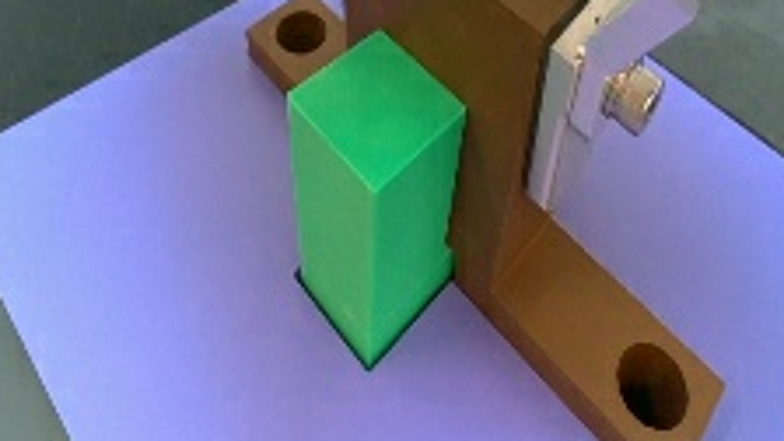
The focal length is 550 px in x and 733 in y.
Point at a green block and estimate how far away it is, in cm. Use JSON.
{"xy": [376, 141], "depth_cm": 12.2}
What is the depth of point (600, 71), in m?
0.105
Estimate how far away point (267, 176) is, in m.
0.183
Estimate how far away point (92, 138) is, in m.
0.182
